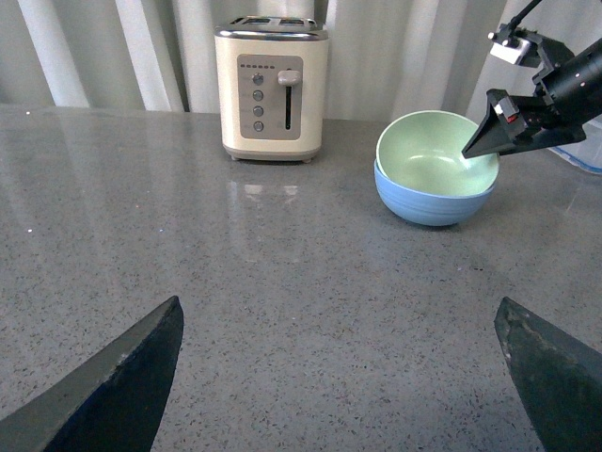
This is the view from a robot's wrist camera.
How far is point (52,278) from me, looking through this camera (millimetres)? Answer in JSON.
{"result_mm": 336}
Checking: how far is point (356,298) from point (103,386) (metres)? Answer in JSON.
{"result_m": 0.276}
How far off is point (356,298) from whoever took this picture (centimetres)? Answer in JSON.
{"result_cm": 32.8}
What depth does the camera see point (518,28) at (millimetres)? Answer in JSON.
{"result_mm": 376}
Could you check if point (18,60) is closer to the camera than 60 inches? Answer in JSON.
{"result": true}
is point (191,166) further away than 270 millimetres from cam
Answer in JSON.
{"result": true}
